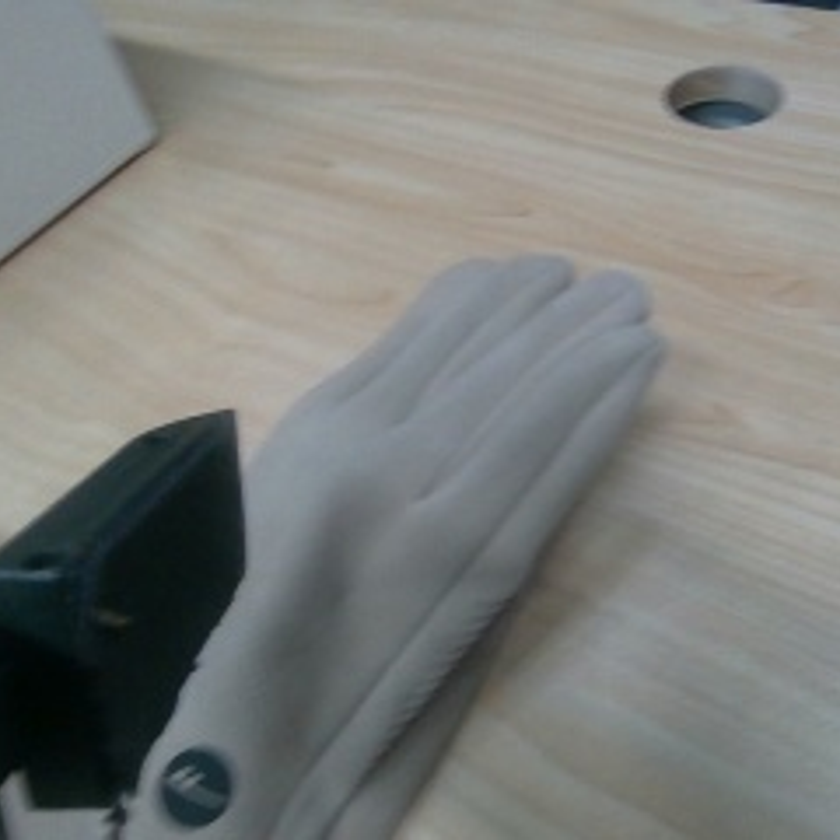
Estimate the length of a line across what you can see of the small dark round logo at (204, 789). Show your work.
True size: about 1.4 cm
Edge pixels: (162, 789), (229, 789)
Size in the image = 229 - 162 = 67 px
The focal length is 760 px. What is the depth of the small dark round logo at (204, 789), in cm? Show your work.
Distance = focal length * true size / size in the image = 760 * 1.4 / 67 = 15.9 cm
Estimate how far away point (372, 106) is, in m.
0.36
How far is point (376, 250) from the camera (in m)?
0.30
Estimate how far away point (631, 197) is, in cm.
29.9
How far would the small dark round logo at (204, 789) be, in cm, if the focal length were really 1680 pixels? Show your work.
Distance = focal length * true size / size in the image = 1680 * 1.4 / 67 = 35.1 cm
